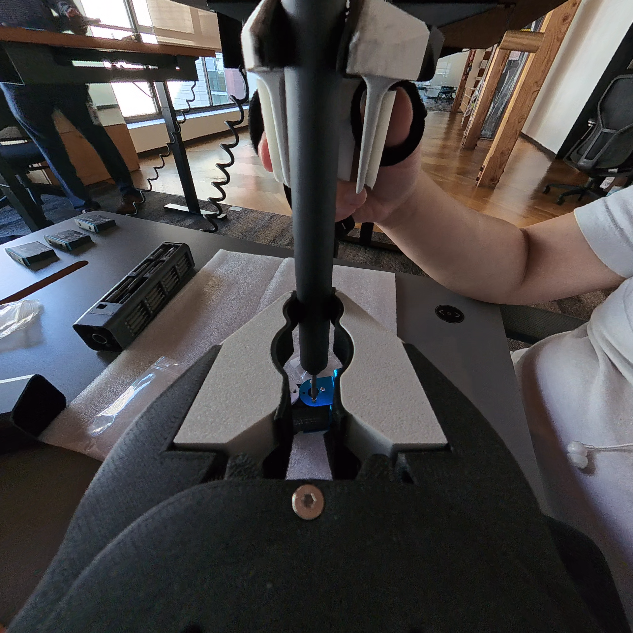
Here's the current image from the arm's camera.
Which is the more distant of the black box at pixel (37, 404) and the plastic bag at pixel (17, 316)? the plastic bag
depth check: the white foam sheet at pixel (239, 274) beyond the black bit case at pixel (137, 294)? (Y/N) Y
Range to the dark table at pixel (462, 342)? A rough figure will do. 30 cm
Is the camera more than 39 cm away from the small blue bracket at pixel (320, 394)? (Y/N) N
